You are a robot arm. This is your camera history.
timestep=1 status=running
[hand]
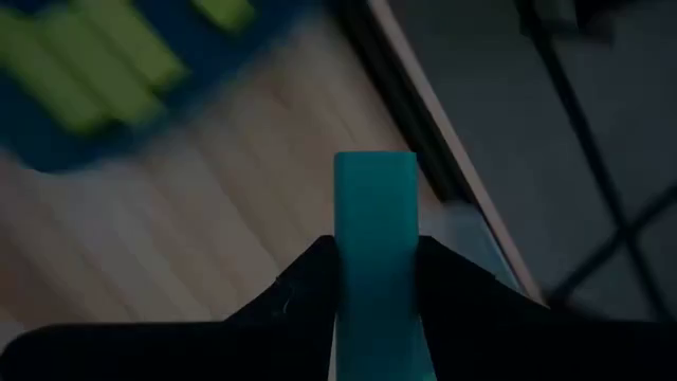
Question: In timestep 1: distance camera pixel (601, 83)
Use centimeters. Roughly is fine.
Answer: 135

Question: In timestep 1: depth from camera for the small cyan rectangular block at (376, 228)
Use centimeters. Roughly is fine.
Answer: 10

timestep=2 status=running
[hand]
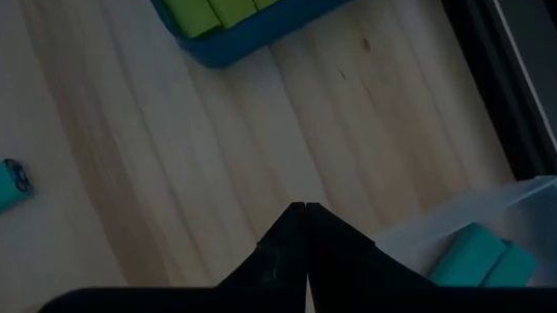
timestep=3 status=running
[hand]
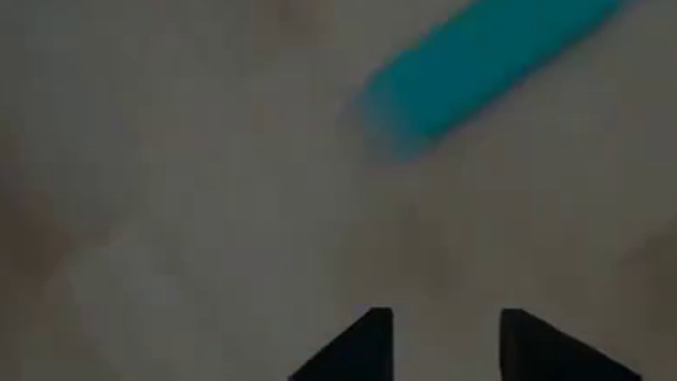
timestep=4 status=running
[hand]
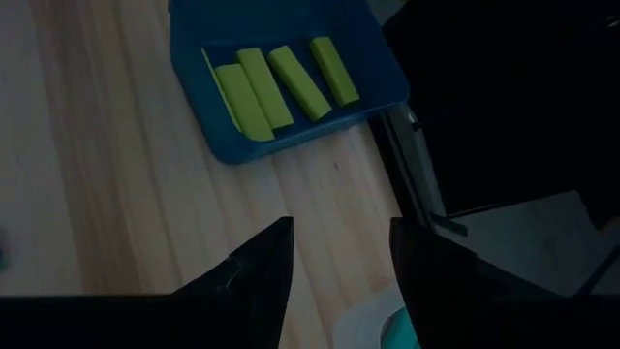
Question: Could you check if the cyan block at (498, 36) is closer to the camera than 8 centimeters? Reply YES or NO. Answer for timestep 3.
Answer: NO

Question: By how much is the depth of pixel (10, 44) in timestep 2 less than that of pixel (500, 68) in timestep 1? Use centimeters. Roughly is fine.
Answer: 102

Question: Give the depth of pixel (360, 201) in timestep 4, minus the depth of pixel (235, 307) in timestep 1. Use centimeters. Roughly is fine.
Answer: 7

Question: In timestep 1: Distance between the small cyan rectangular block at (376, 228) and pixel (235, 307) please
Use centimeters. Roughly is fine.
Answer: 18

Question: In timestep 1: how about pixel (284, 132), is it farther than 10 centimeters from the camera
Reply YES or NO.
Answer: YES

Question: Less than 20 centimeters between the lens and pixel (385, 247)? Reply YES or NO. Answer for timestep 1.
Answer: YES

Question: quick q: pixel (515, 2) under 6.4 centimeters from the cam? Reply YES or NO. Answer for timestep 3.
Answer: NO

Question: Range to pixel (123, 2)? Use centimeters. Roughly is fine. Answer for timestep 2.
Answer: 22

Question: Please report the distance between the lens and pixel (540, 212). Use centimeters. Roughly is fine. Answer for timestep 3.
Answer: 17

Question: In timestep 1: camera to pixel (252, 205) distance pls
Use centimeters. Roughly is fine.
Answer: 24

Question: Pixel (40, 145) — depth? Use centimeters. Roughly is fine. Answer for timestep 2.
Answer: 21

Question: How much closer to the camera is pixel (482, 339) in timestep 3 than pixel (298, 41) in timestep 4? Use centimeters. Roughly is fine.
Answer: 14

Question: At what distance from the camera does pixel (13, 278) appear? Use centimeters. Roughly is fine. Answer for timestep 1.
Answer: 21

